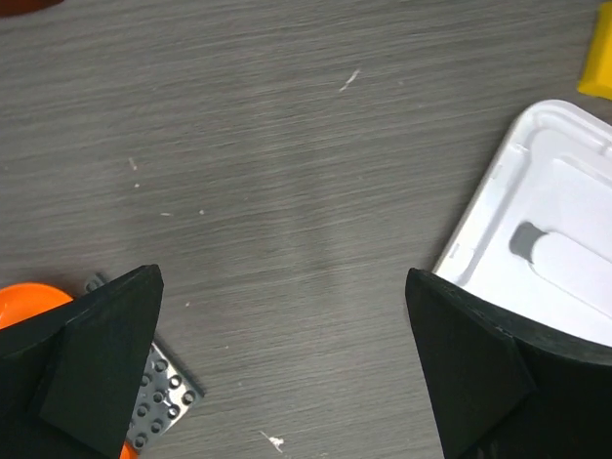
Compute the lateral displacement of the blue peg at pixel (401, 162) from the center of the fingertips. No blue peg in view
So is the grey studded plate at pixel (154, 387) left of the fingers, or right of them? Left
